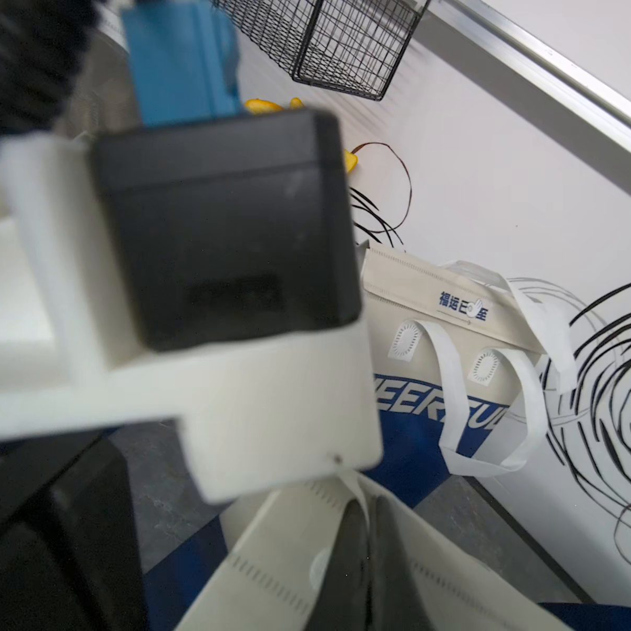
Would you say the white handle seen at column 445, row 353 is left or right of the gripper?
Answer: right
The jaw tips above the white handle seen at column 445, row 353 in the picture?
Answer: no
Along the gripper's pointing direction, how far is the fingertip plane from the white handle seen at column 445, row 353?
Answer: ~15.3cm
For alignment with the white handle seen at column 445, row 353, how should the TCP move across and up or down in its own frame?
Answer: right by 5.5cm, down by 4.9cm
